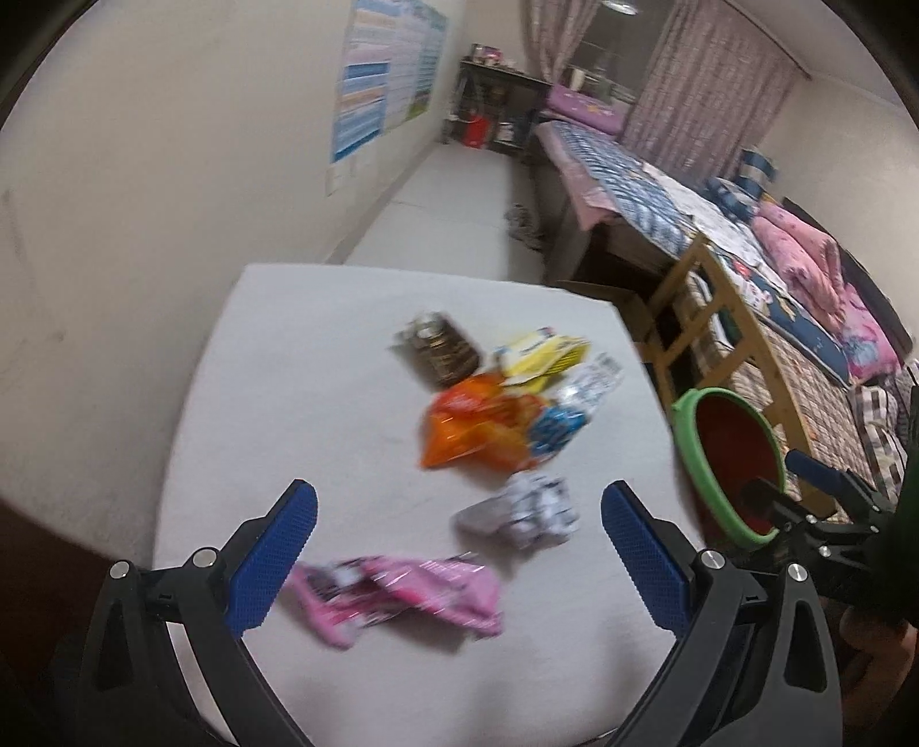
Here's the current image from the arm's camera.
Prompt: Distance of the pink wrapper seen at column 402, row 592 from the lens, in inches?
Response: The pink wrapper seen at column 402, row 592 appears at a camera distance of 7.9 in.

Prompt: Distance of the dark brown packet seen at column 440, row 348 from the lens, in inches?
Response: The dark brown packet seen at column 440, row 348 appears at a camera distance of 14.0 in.

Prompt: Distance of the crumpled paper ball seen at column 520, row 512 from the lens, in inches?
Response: The crumpled paper ball seen at column 520, row 512 appears at a camera distance of 9.6 in.

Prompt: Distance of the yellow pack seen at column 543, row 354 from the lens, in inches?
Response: The yellow pack seen at column 543, row 354 appears at a camera distance of 14.3 in.

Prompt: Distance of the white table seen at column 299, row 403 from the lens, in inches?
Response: The white table seen at column 299, row 403 appears at a camera distance of 11.9 in.

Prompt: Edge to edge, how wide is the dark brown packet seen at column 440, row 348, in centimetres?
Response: The dark brown packet seen at column 440, row 348 is roughly 5.3 cm across.

